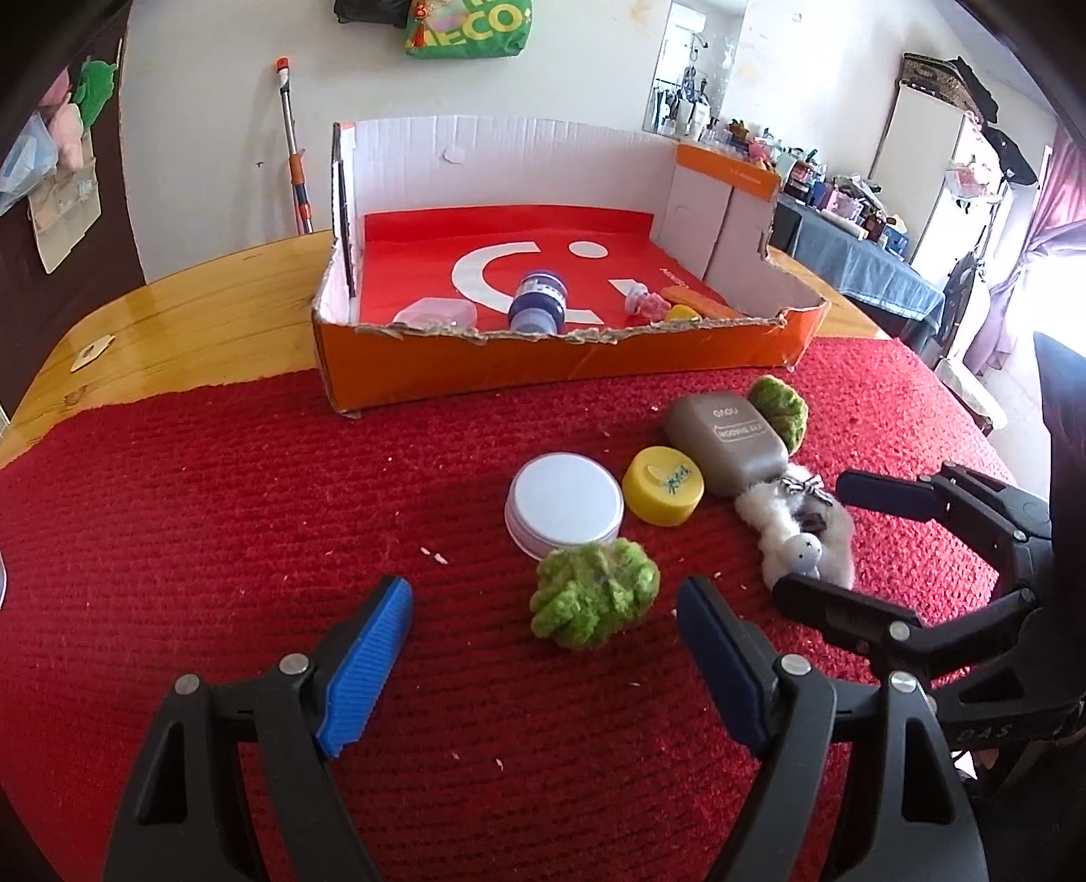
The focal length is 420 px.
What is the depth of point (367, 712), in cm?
7.5
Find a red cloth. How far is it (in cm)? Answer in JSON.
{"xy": [204, 530], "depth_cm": 11.6}
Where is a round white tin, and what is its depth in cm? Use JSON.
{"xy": [565, 499], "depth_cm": 13.4}
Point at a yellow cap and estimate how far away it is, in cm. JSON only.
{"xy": [664, 486], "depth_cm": 14.2}
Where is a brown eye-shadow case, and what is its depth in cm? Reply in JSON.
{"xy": [730, 442], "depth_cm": 15.3}
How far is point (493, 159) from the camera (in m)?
0.256
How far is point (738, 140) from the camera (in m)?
0.977
